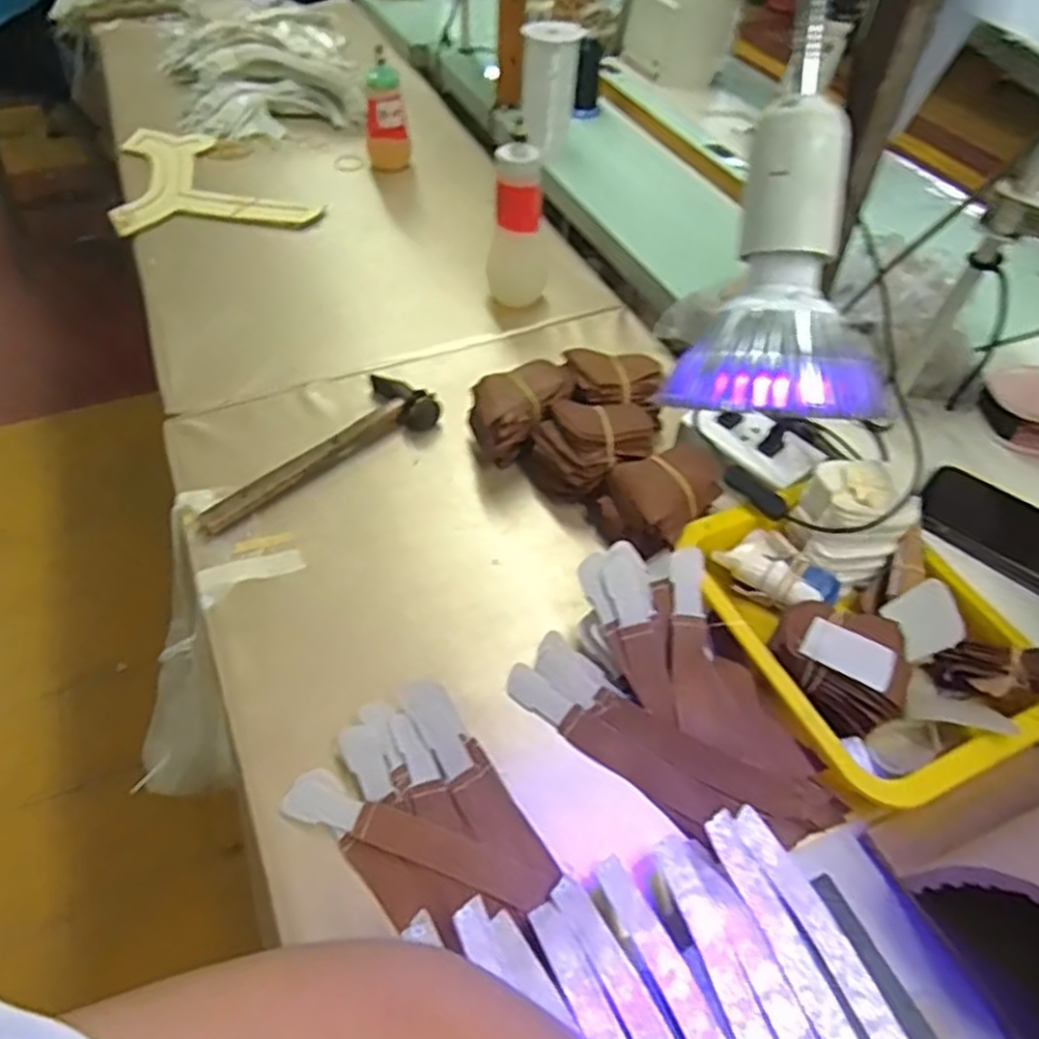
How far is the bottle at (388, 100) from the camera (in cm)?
110.1
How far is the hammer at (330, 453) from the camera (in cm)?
71.8
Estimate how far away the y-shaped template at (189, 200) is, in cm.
109.6
